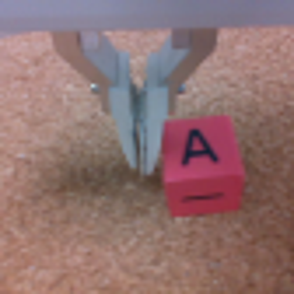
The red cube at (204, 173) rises 4 centimetres from the table.
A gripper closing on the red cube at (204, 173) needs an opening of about 3 centimetres.
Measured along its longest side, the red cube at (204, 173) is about 5 centimetres.
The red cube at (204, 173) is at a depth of 16 centimetres.
